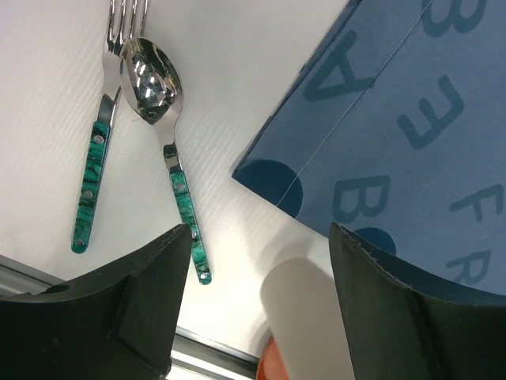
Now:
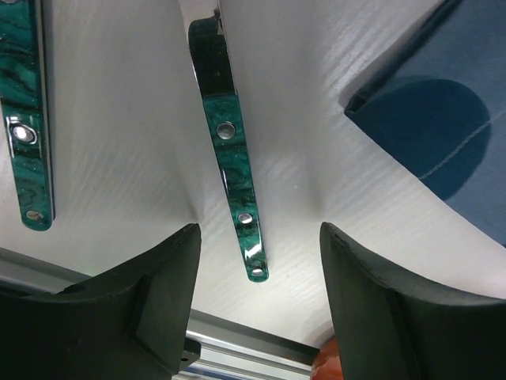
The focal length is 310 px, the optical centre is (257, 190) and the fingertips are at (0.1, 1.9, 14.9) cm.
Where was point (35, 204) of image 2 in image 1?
[81, 235]
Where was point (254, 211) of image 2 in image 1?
[197, 230]
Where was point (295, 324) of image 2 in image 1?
[238, 329]
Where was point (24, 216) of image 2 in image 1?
[74, 243]
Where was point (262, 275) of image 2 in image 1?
[207, 278]
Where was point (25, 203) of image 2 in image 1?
[77, 235]
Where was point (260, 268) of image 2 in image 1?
[205, 272]
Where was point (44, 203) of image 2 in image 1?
[87, 234]
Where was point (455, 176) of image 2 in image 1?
[293, 203]
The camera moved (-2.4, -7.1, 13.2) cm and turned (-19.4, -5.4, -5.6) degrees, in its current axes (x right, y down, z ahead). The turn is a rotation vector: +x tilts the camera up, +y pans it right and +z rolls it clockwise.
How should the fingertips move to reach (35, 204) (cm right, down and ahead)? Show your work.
Match in image 1: (81, 235)
Lens distortion: small
With the camera's turn undone = (81, 235) rotated by (19.4, 5.4, 5.6) degrees = (117, 114)
Parallax in y = 114 - 204 = -90 px
Pixels from centre = 114 - 190 = -76 px
Depth = (focal length × move down - pixels from centre × move ahead) / parallax = (310 × (-7.1) - (-76) × 13.2) / (-90) = (-2201 - (-1003.2)) / (-90) = -1197.8 / (-90) = 13.3 cm
Right of the camera ≈ -9.7 cm
Down from the camera ≈ 0.6 cm
From the fingertips = (right, down, depth) - fingertips = (-9.7, 0.6, 13.3) - (0.1, 1.9, 14.9) = (-9.8, -1.3, -1.6) cm
Between the fingers? no
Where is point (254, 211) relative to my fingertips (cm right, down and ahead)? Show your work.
Match in image 1: (197, 230)
Lens distortion: small
With the camera's turn undone = (197, 230) rotated by (19.4, 5.4, 5.6) degrees = (228, 119)
Parallax in y = 119 - 211 = -92 px
Pixels from centre = 119 - 190 = -71 px
Depth = (focal length × move down - pixels from centre × move ahead) / parallax = (310 × (-7.1) - (-71) × 13.2) / (-92) = (-2201 - (-937.2)) / (-92) = -1263.8 / (-92) = 13.7 cm
Right of the camera = (x - centre x) × depth / focal length = (254 - 257) × 13.7 / 310 = -0.1 cm
Down from the camera = (y - centre y) × depth / focal length = (211 - 190) × 13.7 / 310 = 0.9 cm
From the fingertips = (right, down, depth) - fingertips = (-0.1, 0.9, 13.7) - (0.1, 1.9, 14.9) = (-0.2, -1.0, -1.2) cm
Between the fingers? maybe
